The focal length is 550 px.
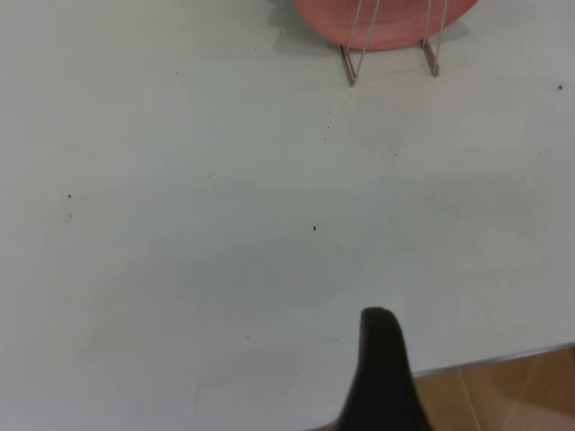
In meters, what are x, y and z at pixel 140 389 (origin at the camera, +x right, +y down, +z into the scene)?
(-0.106, 0.116, 0.384)

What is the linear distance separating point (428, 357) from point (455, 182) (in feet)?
0.502

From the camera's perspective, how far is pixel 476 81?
20.43 inches

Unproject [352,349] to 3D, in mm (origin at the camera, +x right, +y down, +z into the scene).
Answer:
(43, 93, 400)

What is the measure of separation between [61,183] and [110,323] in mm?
135

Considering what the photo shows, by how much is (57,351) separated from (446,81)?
1.321 feet

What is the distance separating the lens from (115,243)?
0.437 meters

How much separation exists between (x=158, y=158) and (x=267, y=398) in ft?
0.730

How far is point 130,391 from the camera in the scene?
1.257 ft

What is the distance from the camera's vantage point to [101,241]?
43.8 cm

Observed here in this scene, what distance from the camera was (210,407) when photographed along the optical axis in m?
0.379

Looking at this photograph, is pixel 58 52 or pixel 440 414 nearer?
pixel 440 414

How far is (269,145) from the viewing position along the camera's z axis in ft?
1.582

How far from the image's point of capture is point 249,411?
37.9 centimetres

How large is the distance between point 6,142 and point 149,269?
0.183 m

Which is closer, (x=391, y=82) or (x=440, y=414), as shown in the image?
(x=440, y=414)

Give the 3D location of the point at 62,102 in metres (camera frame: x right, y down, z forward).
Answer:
(-0.210, -0.108, 0.504)

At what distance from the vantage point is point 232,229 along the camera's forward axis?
1.456 feet

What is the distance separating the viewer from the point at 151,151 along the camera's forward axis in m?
0.479

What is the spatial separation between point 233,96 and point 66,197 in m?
0.170
